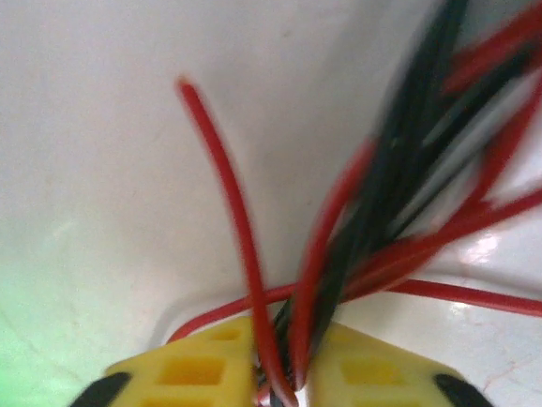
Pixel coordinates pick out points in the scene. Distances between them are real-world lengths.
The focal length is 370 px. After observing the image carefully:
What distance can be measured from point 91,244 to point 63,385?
0.351 ft

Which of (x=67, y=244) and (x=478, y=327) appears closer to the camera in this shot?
(x=478, y=327)

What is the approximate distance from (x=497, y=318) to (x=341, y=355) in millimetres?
36

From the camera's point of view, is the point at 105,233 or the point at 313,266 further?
the point at 105,233

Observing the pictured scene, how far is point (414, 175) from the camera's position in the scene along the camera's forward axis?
2.42 inches

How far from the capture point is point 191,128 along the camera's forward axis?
73mm

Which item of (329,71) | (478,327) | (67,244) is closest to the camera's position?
(329,71)

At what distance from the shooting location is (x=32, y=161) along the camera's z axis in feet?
0.299

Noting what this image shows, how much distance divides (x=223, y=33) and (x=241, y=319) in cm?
6.2

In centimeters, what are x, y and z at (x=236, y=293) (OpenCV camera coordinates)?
(-0.9, 2.4, 9.7)

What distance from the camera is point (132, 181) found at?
8.5cm

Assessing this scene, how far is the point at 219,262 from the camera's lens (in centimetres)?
9.2

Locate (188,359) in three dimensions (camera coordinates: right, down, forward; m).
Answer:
(-0.016, 0.031, 0.072)

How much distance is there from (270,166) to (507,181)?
4.2 centimetres

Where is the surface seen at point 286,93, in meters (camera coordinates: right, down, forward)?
(0.003, -0.019, 0.064)

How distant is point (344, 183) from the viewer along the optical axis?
69 millimetres

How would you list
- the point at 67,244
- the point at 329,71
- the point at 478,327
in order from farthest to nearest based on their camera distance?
the point at 67,244 > the point at 478,327 > the point at 329,71

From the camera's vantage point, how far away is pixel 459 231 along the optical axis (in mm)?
65

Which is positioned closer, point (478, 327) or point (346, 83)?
point (346, 83)

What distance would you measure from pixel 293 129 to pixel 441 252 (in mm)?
38

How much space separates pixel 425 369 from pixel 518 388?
42 millimetres

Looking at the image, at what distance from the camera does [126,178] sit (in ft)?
0.280

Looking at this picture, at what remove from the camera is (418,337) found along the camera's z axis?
0.287 feet
